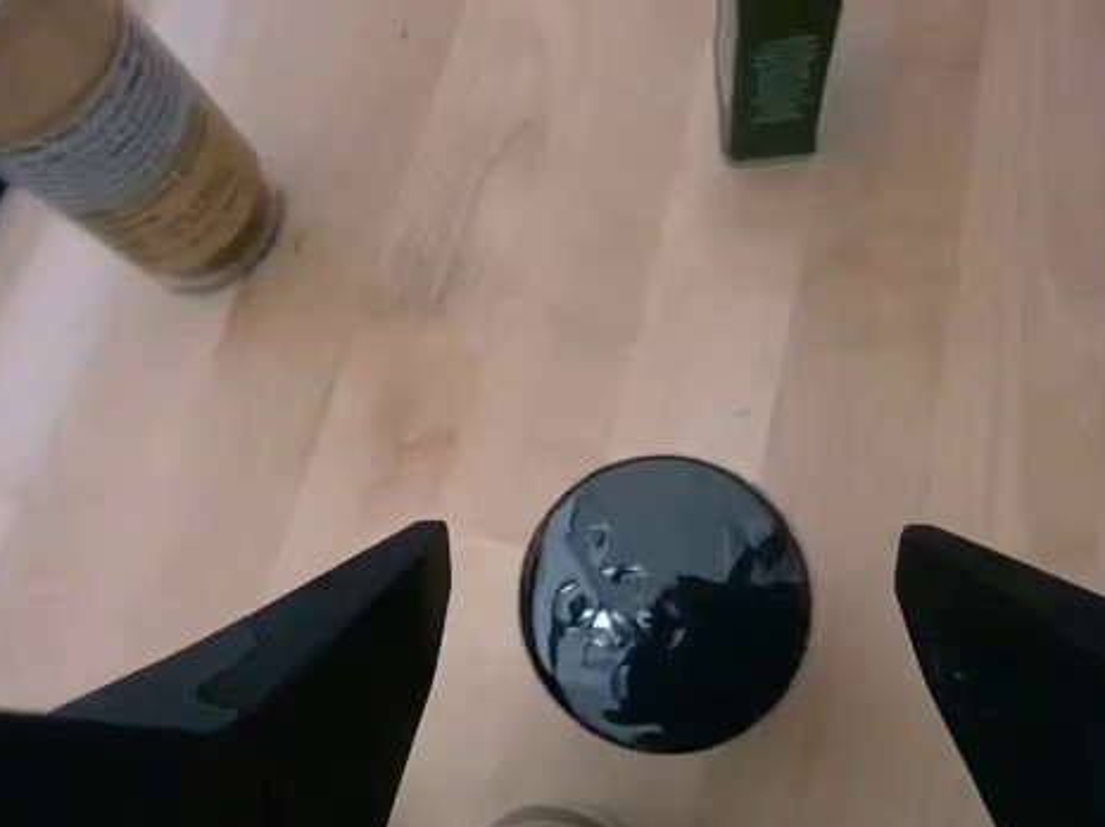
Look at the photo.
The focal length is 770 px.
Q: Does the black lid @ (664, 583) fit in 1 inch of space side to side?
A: no
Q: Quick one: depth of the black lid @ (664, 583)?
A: 4.3 inches
